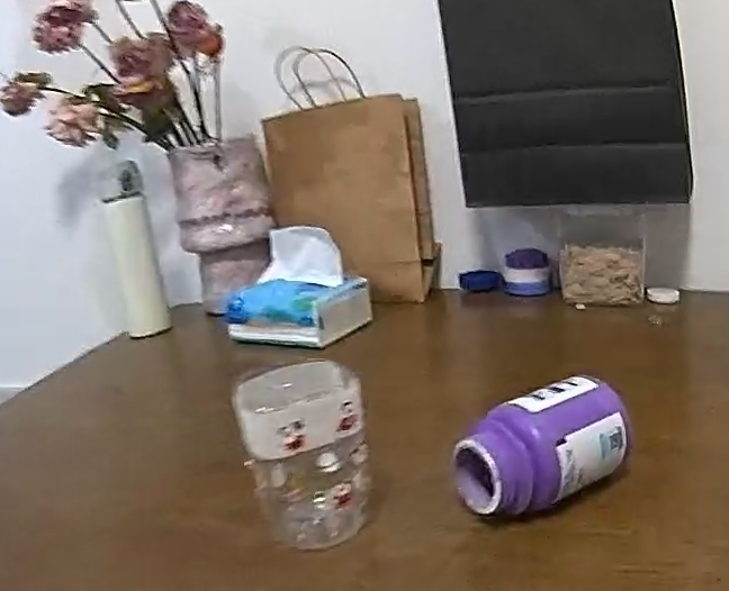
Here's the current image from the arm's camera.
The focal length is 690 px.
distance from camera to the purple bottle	13.7 in
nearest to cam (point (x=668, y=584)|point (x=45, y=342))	Point (x=668, y=584)
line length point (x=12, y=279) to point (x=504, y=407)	44.7 in
